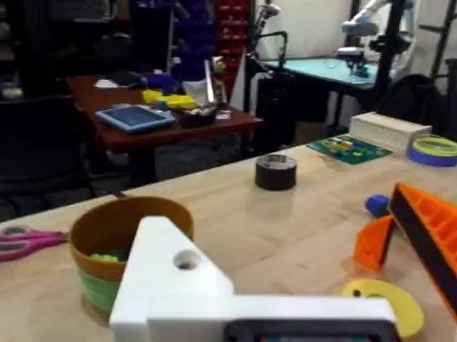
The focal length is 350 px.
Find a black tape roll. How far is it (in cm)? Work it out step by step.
Location: (276, 166)
Edges: (255, 172), (295, 172)
Apparent span = 295 - 255 = 40 px
Real span ~ 8.0 cm
Distance = focal length * real span / apparent span = 350 * 8.0 / 40 = 70.0 cm
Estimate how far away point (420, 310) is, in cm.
39.8
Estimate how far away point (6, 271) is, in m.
0.468
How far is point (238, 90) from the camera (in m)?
3.489
